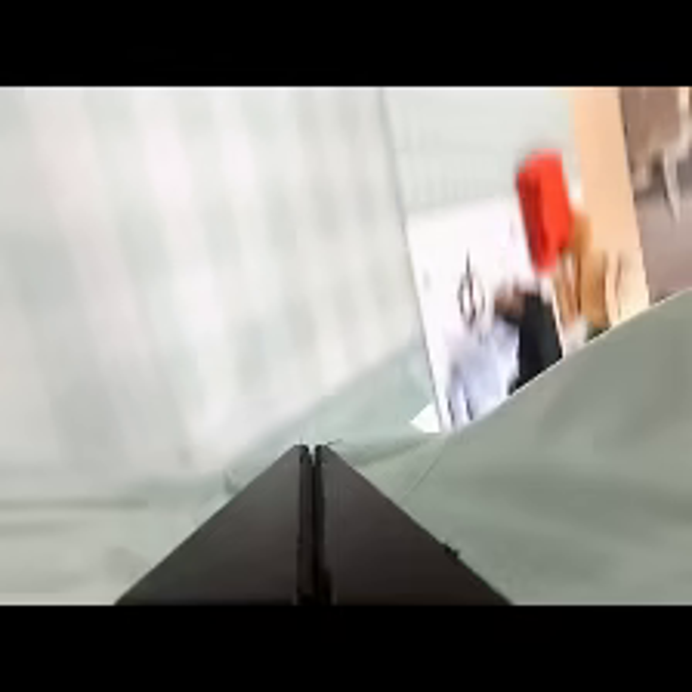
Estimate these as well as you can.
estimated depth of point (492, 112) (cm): 112
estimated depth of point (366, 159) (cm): 71
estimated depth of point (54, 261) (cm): 38
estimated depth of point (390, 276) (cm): 74
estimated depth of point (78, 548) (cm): 39
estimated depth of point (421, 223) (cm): 83
